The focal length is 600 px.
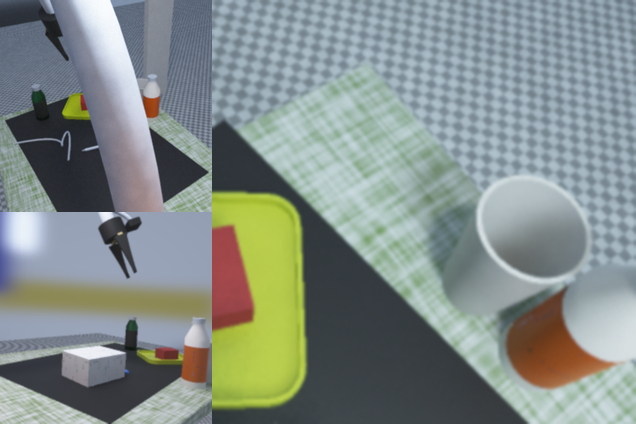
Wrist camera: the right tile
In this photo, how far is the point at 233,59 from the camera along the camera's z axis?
1.50 metres

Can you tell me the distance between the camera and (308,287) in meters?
0.45

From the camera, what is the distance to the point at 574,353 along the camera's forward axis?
38.8 cm

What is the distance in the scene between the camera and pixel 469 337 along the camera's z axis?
1.539 ft

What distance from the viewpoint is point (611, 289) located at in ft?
1.18

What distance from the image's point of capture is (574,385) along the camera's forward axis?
0.48 m
